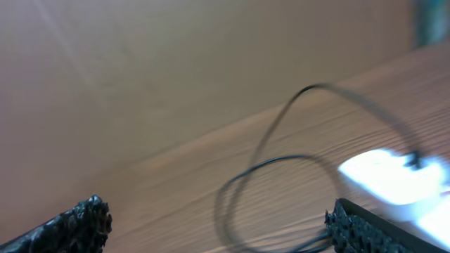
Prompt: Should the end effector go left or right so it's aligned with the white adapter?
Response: right

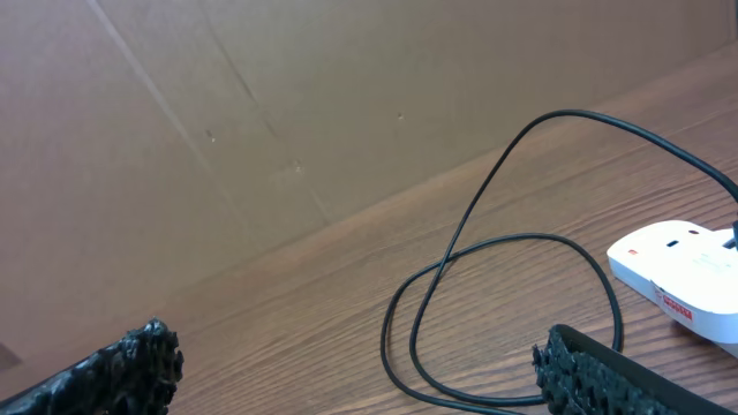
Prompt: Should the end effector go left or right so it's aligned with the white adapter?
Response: right

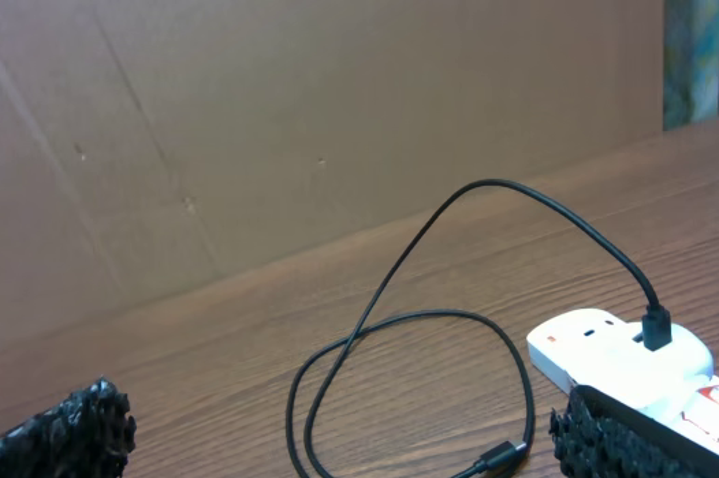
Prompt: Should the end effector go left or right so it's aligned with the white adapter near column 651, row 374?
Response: right

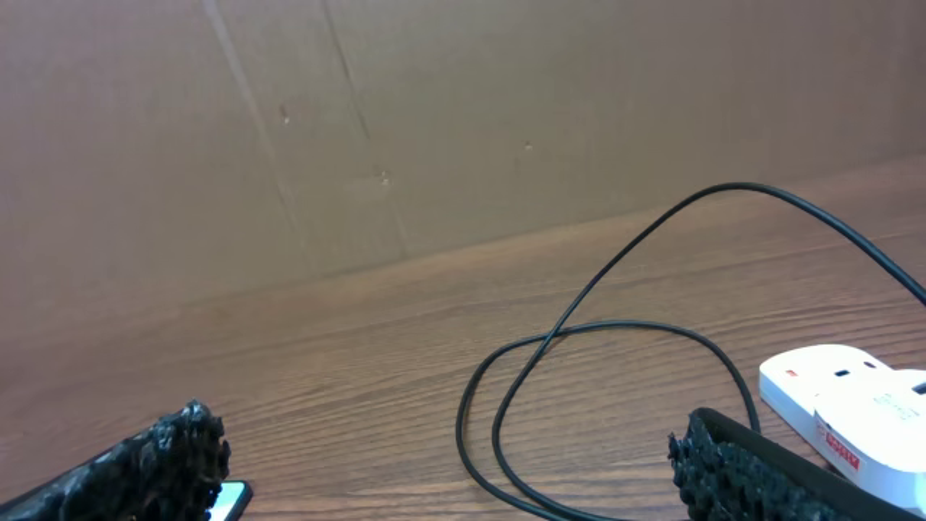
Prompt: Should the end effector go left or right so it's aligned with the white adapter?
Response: right

